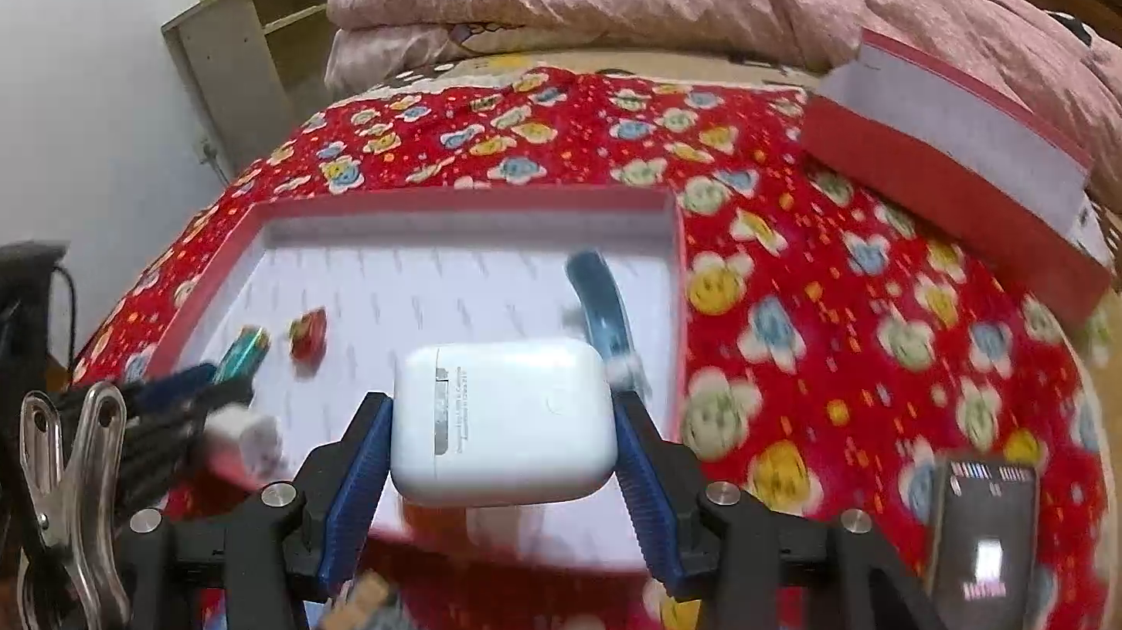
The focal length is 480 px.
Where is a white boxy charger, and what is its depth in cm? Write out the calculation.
Pixel: (493, 425)
Edges: (393, 429), (613, 418)
Size in pixels = sqrt((613 - 393)^2 + (429 - 418)^2) = 220 px
Actual size ≈ 5.2 cm
Distance = focal length * actual size / size in pixels = 480 * 5.2 / 220 = 11.3 cm
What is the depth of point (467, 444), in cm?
10.3
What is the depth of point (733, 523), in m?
0.065
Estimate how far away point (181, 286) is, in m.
0.319
